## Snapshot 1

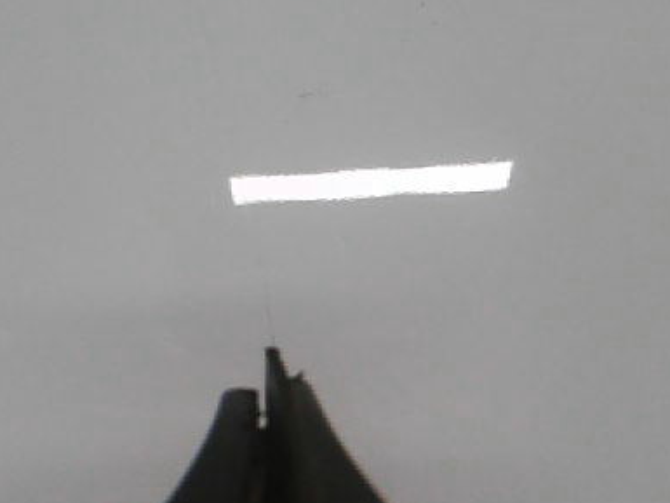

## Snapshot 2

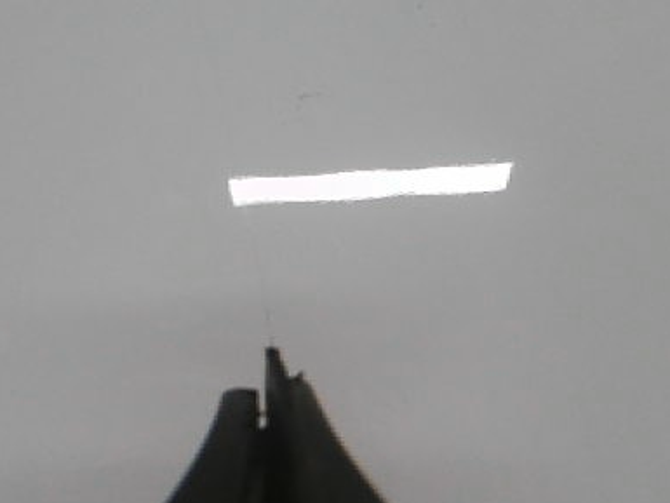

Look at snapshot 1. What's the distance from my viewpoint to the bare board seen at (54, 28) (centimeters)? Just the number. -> 31.8
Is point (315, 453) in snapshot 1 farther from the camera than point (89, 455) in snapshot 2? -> No.
